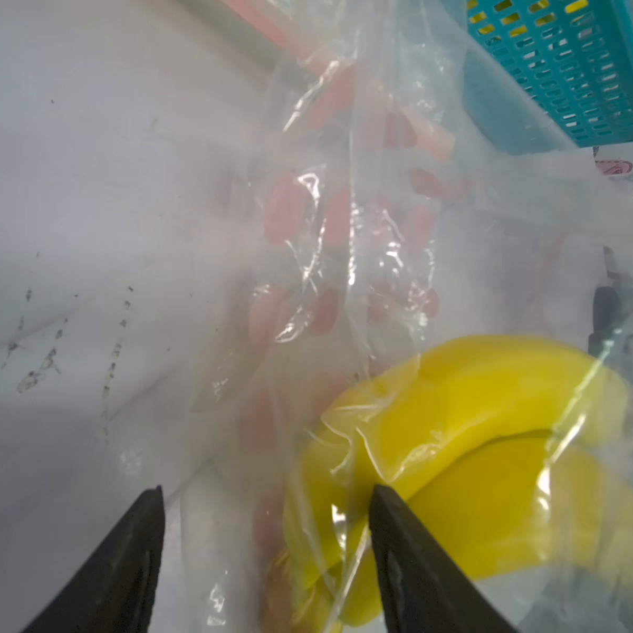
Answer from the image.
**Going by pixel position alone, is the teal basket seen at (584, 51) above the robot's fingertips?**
yes

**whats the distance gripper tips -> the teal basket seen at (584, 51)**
28.6 cm

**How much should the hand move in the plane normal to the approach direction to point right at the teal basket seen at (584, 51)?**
right 18.4 cm, then up 11.9 cm

